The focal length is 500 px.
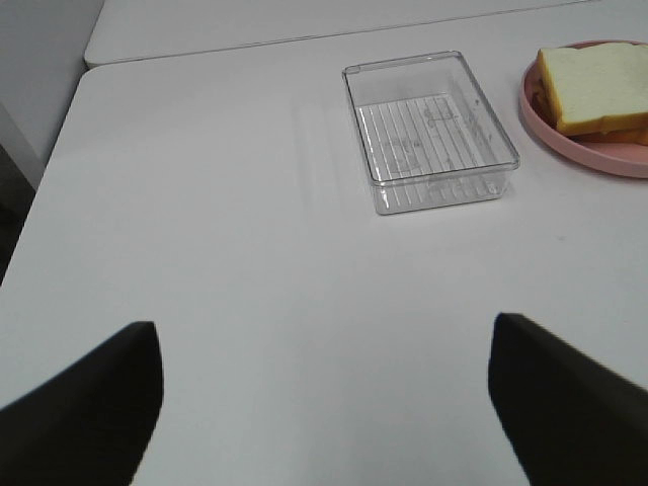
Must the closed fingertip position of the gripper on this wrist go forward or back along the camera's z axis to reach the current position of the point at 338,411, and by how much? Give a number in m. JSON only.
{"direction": "forward", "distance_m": 0.236}

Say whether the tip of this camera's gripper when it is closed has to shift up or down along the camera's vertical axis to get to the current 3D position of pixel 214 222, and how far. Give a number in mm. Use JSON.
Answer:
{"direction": "up", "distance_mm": 31}

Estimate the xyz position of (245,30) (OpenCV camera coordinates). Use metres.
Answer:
(-0.110, -0.273, 0.722)

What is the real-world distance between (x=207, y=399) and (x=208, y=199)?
0.677 feet

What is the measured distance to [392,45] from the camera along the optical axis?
2.196 ft

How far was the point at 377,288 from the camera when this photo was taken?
1.383 feet

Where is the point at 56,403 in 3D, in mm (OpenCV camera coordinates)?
(-43, 30, 82)

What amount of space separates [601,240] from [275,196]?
299mm

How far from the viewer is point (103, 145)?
0.574m

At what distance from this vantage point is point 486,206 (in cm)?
47.2

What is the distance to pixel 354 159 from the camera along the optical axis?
528mm

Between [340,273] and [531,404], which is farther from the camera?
[340,273]

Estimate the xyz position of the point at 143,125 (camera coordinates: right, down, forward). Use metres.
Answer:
(-0.211, -0.113, 0.593)

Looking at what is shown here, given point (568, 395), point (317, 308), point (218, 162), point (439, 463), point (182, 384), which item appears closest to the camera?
point (568, 395)

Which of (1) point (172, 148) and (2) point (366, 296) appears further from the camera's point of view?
(1) point (172, 148)

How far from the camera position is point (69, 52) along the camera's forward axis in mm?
670

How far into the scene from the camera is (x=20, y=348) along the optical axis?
40.9cm

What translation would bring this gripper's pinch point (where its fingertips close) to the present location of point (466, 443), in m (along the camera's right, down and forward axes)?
(0.096, 0.117, 0.215)

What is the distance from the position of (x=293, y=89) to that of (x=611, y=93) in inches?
13.55

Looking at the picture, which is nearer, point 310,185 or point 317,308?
point 317,308

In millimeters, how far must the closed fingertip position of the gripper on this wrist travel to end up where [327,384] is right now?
265

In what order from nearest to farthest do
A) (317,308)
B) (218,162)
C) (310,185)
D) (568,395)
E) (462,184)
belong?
(568,395) < (317,308) < (462,184) < (310,185) < (218,162)

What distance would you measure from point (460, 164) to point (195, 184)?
0.273 meters

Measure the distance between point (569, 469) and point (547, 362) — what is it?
18 millimetres

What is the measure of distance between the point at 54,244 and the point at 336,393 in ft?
1.009

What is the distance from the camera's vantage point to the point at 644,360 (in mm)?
365

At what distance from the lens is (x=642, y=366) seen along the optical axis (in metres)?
0.362
